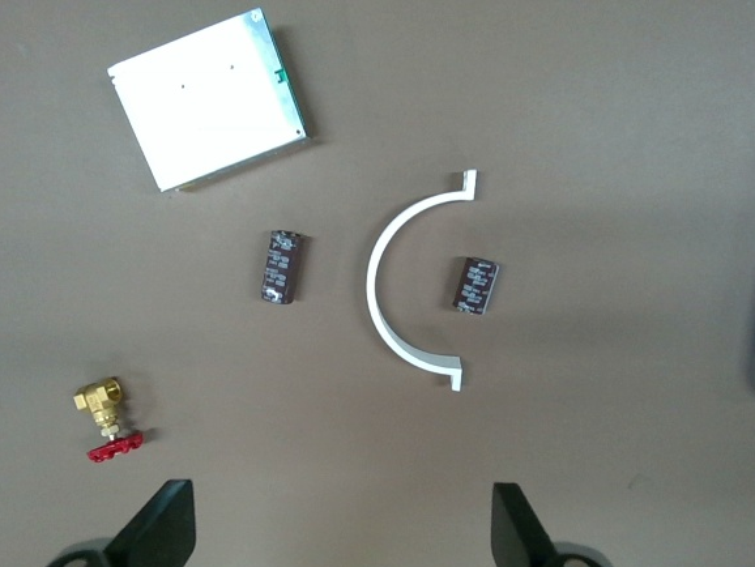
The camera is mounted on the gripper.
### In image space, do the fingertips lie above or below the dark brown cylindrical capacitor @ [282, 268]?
Below

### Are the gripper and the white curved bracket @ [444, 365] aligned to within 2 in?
No

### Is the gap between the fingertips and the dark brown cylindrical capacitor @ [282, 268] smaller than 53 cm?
Yes

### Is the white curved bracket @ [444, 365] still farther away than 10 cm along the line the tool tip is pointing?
Yes

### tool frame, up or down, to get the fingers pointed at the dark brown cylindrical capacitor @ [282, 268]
Up

